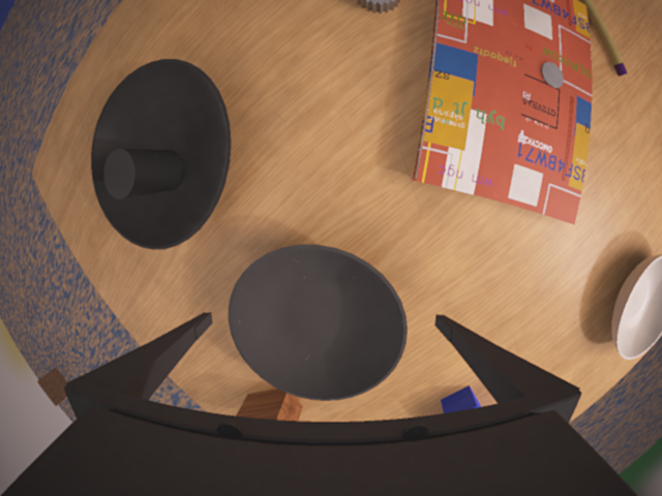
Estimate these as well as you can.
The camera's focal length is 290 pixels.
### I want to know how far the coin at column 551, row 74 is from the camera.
About 16.4 cm from the camera.

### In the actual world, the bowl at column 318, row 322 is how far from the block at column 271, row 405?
Best guess: 10.9 cm.

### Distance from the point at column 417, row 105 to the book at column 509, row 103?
~7.7 cm

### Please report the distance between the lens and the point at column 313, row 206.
It's 24.3 cm away.

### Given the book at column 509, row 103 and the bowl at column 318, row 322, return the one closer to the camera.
It looks like the book is nearer.

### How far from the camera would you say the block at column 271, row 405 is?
Its depth is about 27.3 cm.

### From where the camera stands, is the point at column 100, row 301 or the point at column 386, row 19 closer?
the point at column 386, row 19

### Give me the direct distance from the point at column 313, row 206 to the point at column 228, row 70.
~15.1 cm

